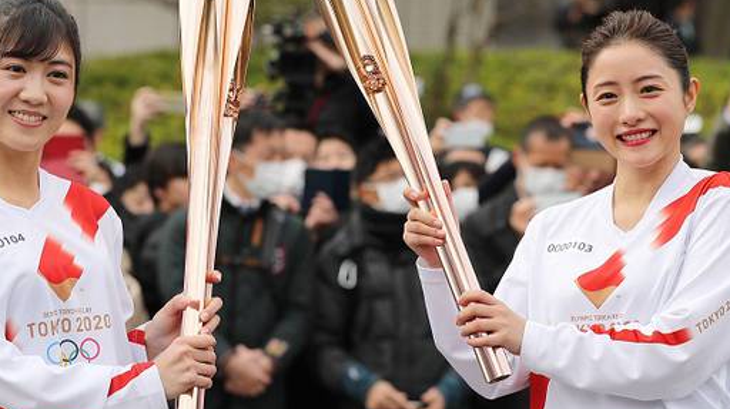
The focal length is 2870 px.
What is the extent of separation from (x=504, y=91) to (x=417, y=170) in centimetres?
1812

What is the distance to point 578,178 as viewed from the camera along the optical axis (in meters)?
10.2

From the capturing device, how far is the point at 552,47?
28506 mm

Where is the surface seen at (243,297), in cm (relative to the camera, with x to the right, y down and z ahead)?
(-39, 30, 930)

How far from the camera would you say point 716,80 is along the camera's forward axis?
75.1ft

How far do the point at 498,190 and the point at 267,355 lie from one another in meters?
1.60

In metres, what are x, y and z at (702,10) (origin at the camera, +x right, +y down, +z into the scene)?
(3.28, -1.89, 27.99)

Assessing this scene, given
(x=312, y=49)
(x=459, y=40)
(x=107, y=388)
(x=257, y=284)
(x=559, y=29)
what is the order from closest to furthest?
(x=107, y=388) < (x=257, y=284) < (x=312, y=49) < (x=559, y=29) < (x=459, y=40)

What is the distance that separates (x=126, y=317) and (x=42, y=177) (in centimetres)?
30

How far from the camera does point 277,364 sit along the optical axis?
30.2ft

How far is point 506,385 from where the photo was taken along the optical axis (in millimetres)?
5423

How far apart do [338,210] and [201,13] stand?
192 inches

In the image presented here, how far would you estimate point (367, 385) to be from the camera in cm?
913

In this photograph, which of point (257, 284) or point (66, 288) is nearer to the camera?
point (66, 288)

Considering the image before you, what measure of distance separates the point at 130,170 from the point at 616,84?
19.1 feet

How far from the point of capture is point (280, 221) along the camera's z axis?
9.50 m

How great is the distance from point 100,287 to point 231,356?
4056 mm

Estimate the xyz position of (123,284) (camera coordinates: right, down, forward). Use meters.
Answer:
(-0.44, 0.15, 5.26)

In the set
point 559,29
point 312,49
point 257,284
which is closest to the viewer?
point 257,284

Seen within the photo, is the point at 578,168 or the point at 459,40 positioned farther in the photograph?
the point at 459,40

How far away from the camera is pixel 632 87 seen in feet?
16.9

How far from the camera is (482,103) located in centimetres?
1293

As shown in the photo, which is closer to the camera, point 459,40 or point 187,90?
point 187,90
